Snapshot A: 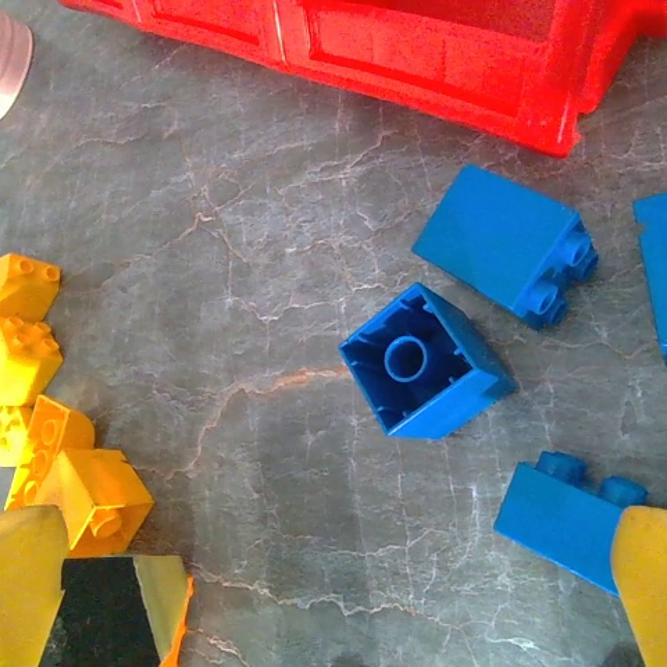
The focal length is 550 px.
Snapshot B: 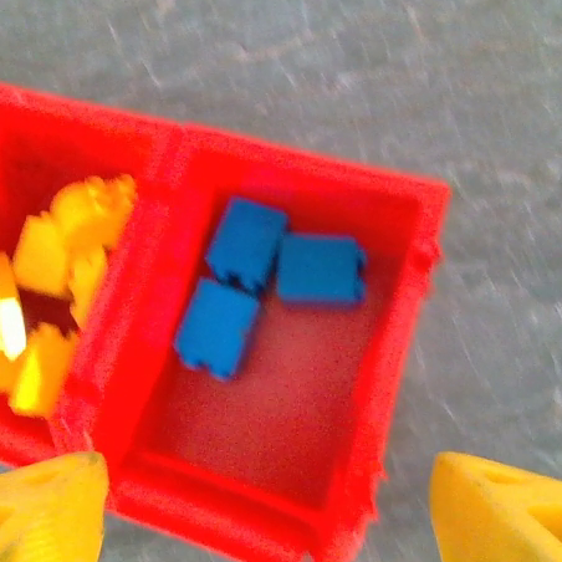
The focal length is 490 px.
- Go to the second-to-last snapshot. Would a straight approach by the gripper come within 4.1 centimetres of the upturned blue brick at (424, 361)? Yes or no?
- yes
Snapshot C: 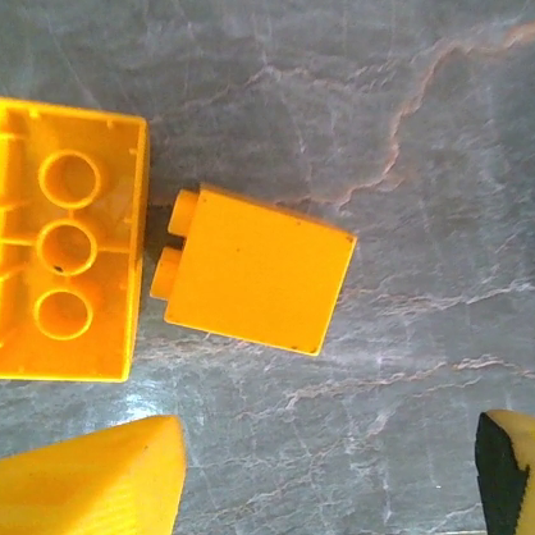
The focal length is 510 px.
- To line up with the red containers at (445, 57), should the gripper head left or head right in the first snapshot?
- right
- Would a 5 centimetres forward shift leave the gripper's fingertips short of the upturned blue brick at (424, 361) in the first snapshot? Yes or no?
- yes
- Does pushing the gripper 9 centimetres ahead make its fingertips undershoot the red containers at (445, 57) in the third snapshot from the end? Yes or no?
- yes
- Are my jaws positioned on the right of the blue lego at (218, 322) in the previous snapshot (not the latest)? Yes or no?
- yes
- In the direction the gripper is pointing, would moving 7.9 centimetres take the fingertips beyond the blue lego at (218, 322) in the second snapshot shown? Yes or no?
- no
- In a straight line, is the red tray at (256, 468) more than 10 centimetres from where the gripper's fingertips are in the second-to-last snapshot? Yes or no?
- yes
